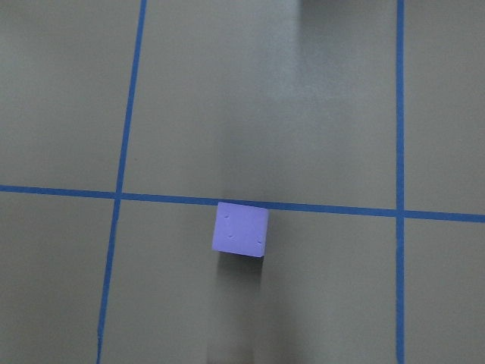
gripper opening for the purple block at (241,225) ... 6.3 cm
